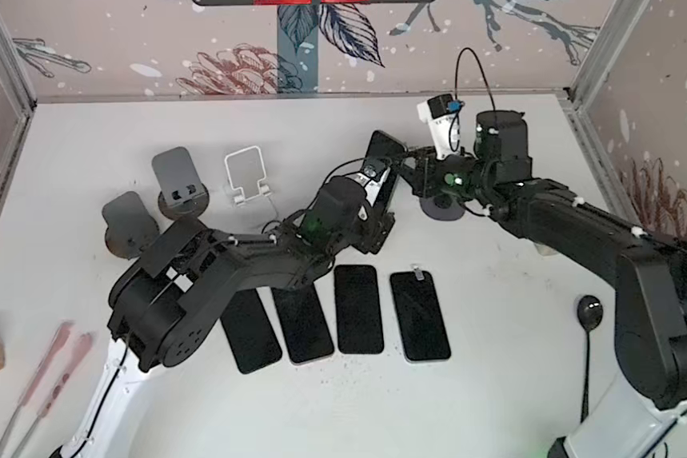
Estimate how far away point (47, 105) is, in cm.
124.6
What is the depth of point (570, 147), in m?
1.168
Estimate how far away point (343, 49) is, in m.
1.205
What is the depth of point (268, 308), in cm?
93.1
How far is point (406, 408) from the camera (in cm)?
84.0
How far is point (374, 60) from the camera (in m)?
1.229
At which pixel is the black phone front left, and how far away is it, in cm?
(359, 321), 90.3 cm
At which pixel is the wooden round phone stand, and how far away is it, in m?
(182, 193), 1.011 m
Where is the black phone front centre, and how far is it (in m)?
(416, 300), 0.943 m
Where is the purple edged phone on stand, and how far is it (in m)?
(306, 335), 0.902 m
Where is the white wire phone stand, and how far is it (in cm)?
(245, 169), 99.7 cm
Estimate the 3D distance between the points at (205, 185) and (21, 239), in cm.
33.7
